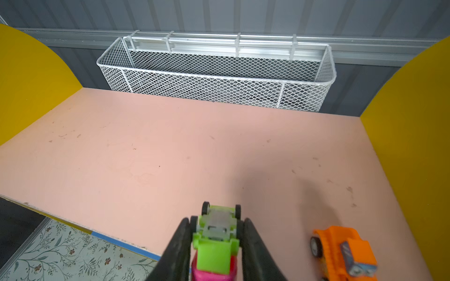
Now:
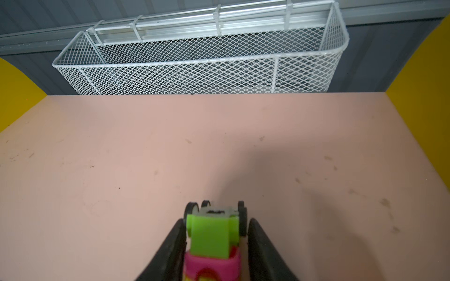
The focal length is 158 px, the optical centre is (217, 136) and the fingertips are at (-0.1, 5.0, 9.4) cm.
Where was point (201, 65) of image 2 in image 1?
[225, 80]
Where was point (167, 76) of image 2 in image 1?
[195, 85]
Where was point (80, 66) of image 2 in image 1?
[123, 68]
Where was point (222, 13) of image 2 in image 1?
[242, 40]
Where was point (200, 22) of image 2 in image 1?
[223, 44]
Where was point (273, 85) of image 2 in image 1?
[278, 102]
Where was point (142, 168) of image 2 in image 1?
[176, 154]
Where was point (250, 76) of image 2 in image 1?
[262, 94]
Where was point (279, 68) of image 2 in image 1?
[284, 90]
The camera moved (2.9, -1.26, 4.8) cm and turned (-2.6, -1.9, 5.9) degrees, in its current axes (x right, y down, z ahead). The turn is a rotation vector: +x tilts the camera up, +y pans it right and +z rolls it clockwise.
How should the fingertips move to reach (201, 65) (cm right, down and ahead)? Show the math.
In image 1: (225, 80)
Lens distortion: small
With the camera's turn undone = (225, 80) rotated by (2.6, 1.9, -5.9) degrees = (224, 71)
Disparity in x = 224 - 201 = 23 px
Pixels from centre = 224 - 217 = 7 px
Depth = (focal length × move right - pixels from centre × move ahead) / disparity = (158 × 2.9 - 7 × 4.8) / 23 = (458.2 - 33.6) / 23 = 424.6 / 23 = 18.5 cm
Right of the camera ≈ -1.8 cm
Down from the camera ≈ -7.8 cm
Offset = (right, down, depth) - fingertips = (-1.8, -7.8, 18.5) - (-0.1, 5.0, 9.4) = (-1.7, -12.8, 9.1) cm
Between the fingers? no
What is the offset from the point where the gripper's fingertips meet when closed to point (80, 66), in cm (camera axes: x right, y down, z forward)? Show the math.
In image 1: (123, 68)
Lens distortion: small
With the camera's turn undone = (123, 68) rotated by (2.6, 1.9, -5.9) degrees = (121, 71)
Disparity in x = 121 - 80 = 41 px
Pixels from centre = 121 - 217 = -96 px
Depth = (focal length × move right - pixels from centre × move ahead) / disparity = (158 × 2.9 - (-96) × 4.8) / 41 = (458.2 - (-460.8)) / 41 = 919 / 41 = 22.4 cm
Right of the camera ≈ -19.3 cm
Down from the camera ≈ -9.4 cm
Offset = (right, down, depth) - fingertips = (-19.3, -9.4, 22.4) - (-0.1, 5.0, 9.4) = (-19.2, -14.4, 13.0) cm
Between the fingers? no
